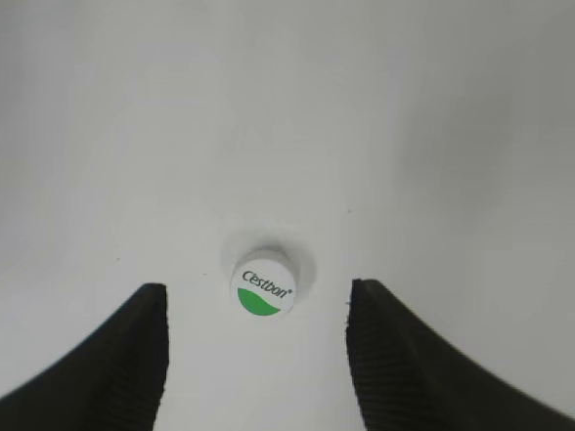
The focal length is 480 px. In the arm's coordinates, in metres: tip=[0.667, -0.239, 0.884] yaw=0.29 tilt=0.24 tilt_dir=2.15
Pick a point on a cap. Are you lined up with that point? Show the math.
Cap: pixel (264, 285)
Where the gripper would land: (267, 258)
Offset right in the picture ≈ -0.001 m
Offset up in the picture ≈ -0.010 m
Picture right, in the arm's axes = (cos(yaw), sin(yaw)) = (cos(0.29), sin(0.29)) = (0.958, 0.286)
Picture up, in the arm's axes = (-sin(yaw), cos(yaw)) = (-0.286, 0.958)
Move = offset right × picture right + offset up × picture up = -0.001 × (0.958, 0.286) + (-0.010) × (-0.286, 0.958) = (0.002, -0.010) m
Goal = tip + move = (0.667, -0.239) + (0.002, -0.010) = (0.669, -0.249) m
Distance to move = √(0.002² + (-0.010)²) = 0.010 m
Lined up (within 0.02 m)? 0.010 < 0.02, so yes
